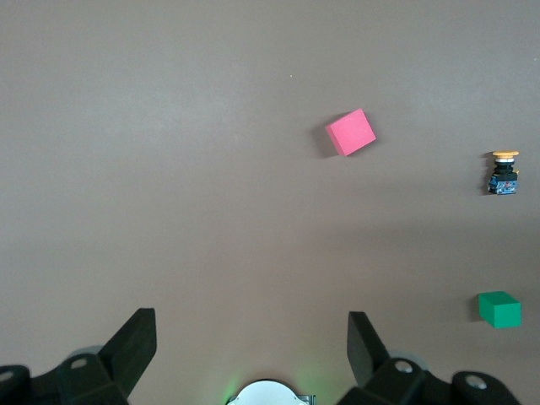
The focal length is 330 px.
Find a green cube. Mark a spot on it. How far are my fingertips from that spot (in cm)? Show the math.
Where the fingertips would meet: pixel (252, 329), depth ≈ 16.4 cm
Green cube: pixel (499, 308), depth ≈ 61.5 cm
Forward = object depth - fingertip depth = 61.5 - 16.4 = 45.1 cm
Right of the fingertips ≈ 44.2 cm
Down from the fingertips ≈ 13.2 cm
Straight-line distance = sqrt(forward^2 + right^2 + down^2) = sqrt(45.1^2 + 44.2^2 + 13.2^2) = 64.5 cm
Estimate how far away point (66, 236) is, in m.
0.668
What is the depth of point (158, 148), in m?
0.628
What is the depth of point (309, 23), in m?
0.578
